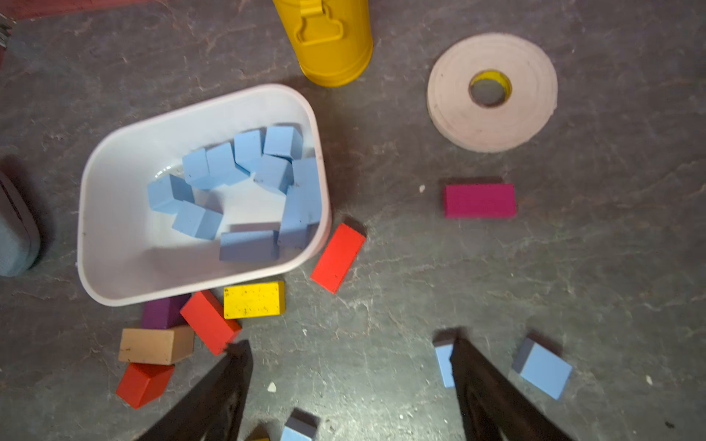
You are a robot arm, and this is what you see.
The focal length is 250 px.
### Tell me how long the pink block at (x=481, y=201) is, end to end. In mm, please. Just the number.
63

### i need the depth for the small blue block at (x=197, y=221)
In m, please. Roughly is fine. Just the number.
0.25

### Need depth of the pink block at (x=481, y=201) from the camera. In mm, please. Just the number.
232

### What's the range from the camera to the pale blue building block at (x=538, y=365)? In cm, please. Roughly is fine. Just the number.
20

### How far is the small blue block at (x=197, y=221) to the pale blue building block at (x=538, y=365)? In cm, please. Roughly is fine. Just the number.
33

